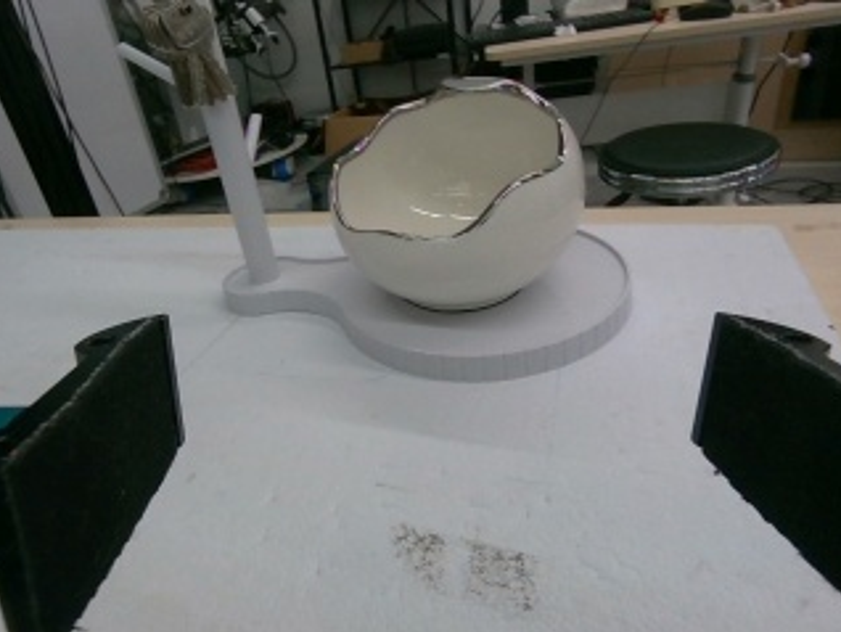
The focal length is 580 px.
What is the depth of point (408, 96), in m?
3.081
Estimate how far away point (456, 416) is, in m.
0.260
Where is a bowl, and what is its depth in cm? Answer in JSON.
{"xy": [458, 186], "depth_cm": 33.7}
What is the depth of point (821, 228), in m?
0.400
